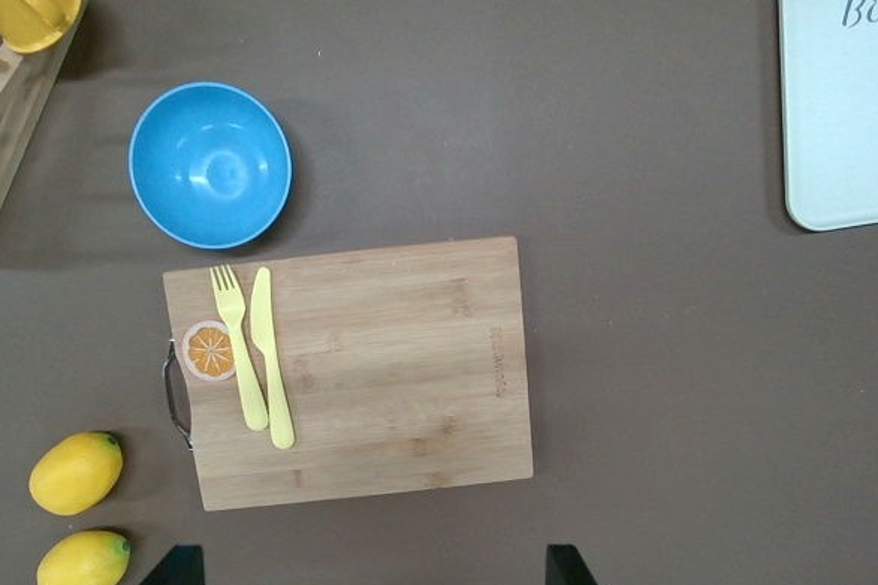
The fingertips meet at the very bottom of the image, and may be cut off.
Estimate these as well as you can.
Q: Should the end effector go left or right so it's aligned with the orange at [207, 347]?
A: left
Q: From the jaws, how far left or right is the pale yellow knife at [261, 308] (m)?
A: 0.131 m left
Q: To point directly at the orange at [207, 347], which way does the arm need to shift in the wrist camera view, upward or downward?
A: up
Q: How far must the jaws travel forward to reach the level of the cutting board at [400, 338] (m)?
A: 0.388 m
